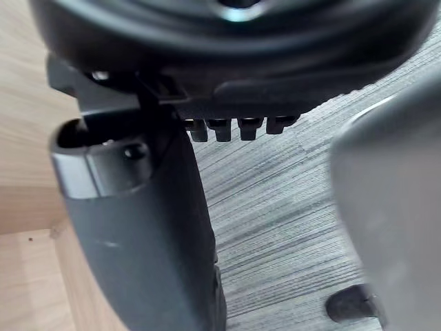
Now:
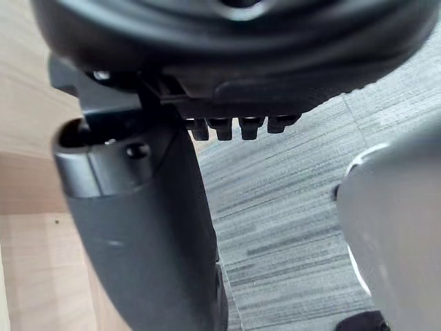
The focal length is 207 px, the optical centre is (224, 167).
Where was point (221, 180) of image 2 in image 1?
hidden
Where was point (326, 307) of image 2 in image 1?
[277, 294]
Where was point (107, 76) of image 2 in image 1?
on the gripper
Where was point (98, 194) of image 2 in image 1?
on the gripper
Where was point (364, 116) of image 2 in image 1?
hidden
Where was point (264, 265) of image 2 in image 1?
[222, 261]
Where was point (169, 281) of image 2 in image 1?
on the gripper
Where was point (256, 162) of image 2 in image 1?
[207, 166]
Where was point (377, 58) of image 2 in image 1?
on the gripper
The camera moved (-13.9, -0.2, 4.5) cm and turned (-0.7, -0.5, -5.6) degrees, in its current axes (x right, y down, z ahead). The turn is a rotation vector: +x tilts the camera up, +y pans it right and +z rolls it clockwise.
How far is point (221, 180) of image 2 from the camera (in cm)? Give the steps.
In image 1: hidden, so can't triangulate
Estimated depth: about 63.4 cm
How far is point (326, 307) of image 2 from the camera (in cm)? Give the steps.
In image 1: (277, 294)
Lens distortion: small
With the camera's turn undone = (277, 294) rotated by (0.7, 0.5, 5.6) degrees = (266, 295)
Parallax in x = 266 - 326 = -60 px
Pixels from centre = 266 - 224 = 42 px
Depth = (focal length * move right - pixels from centre * move ahead) / parallax = (207 * (-13.9) - 42 * 4.5) / (-60) = (-2877.3 - 189) / (-60) = -3066.3 / (-60) = 51.1 cm
